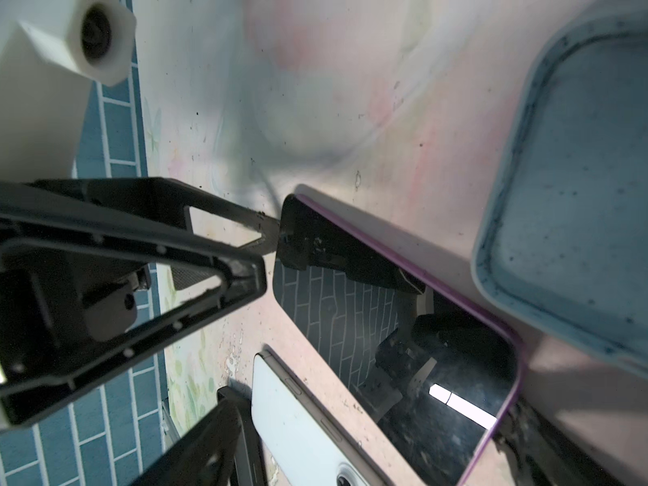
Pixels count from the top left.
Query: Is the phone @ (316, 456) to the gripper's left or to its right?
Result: left
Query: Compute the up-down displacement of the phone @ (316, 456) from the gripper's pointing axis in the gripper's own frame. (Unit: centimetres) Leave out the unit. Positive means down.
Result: 9.7
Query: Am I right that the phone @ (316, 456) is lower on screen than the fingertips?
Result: yes
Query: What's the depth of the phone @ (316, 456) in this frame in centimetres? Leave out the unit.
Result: 17.3
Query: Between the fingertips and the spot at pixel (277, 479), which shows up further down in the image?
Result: the spot at pixel (277, 479)
